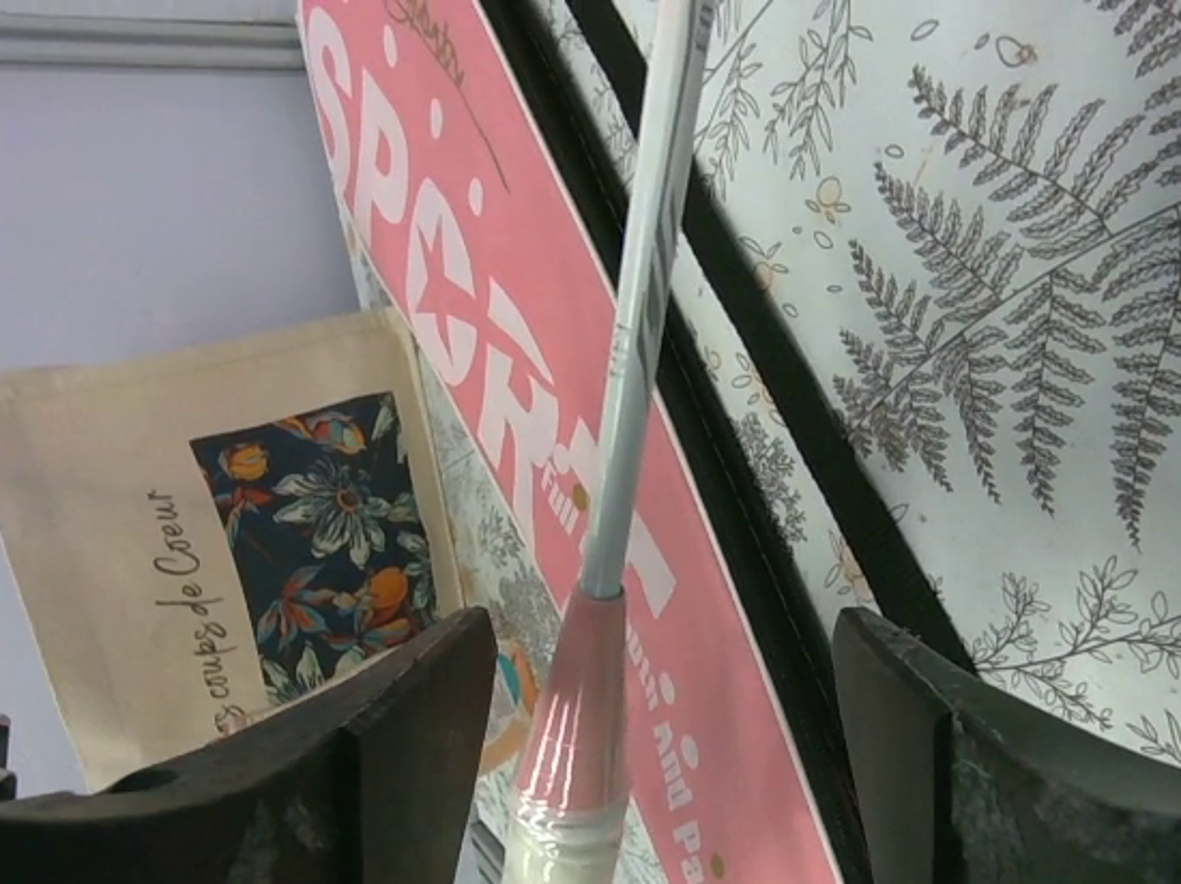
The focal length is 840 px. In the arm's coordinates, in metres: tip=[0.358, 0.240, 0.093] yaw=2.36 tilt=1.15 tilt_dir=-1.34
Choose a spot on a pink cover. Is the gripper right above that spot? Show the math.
Pink cover: at (475, 237)
Spot straight below the gripper: (975, 550)
Offset right in the picture: about -0.266 m
Offset up in the picture: about 0.059 m
Picture right, in the arm's axes = (cos(yaw), sin(yaw)) = (cos(2.36), sin(2.36)) = (-0.710, 0.704)
Picture up, in the arm's axes = (-sin(yaw), cos(yaw)) = (-0.704, -0.710)
Move = offset right * picture right + offset up * picture up = -0.266 * (-0.710, 0.704) + 0.059 * (-0.704, -0.710) = (0.147, -0.229) m
Goal = tip + move = (0.358, 0.240) + (0.147, -0.229) = (0.505, 0.011) m
Distance to move = sqrt(0.147^2 + (-0.229)^2) = 0.272 m
Lined up (within 0.02 m)? 0.272 >= 0.02, so no
